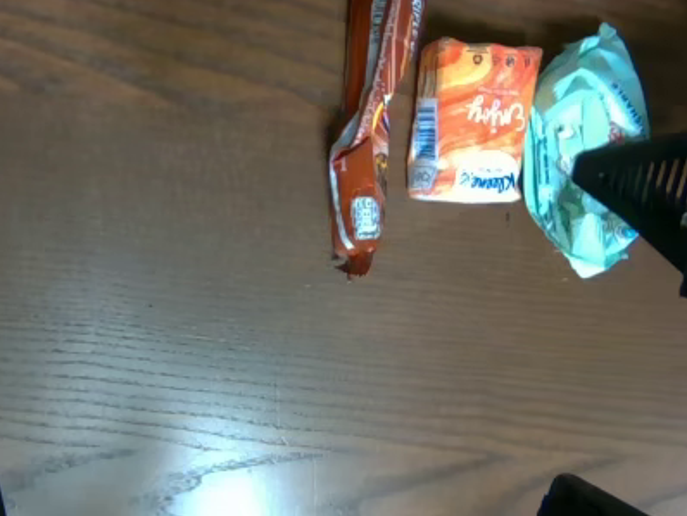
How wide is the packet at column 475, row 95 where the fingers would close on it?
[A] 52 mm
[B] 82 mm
[A] 52 mm

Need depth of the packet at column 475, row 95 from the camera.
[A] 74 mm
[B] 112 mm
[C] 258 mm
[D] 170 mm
[C] 258 mm

